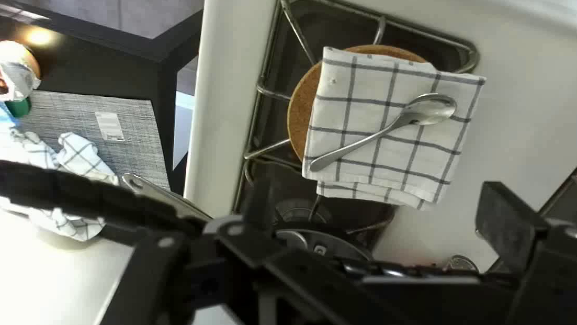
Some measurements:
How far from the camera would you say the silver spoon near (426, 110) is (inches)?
13.9 inches.
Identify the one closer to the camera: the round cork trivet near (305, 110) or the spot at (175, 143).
The round cork trivet near (305, 110).
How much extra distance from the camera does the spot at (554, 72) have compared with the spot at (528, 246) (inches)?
10.4 inches.
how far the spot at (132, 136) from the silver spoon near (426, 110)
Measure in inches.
23.7 inches.
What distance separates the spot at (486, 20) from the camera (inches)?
14.6 inches.
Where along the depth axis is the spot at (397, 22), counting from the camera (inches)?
15.2 inches.
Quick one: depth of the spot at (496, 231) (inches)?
5.6 inches.
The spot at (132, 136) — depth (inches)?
30.3 inches.
